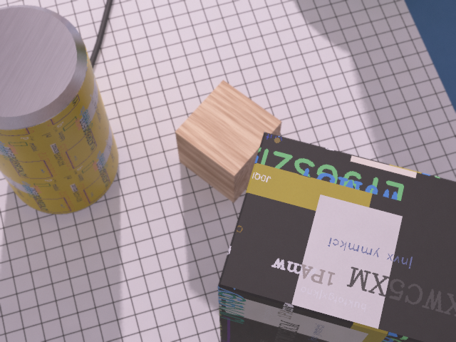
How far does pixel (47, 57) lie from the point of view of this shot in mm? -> 364 mm
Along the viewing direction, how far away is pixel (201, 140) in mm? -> 436 mm
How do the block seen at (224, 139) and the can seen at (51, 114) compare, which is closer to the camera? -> the can
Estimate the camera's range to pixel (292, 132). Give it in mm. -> 484 mm
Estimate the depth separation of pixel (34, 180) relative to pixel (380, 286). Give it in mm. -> 124 mm
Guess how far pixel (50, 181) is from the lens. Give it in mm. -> 413 mm
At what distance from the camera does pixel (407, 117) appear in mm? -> 488 mm
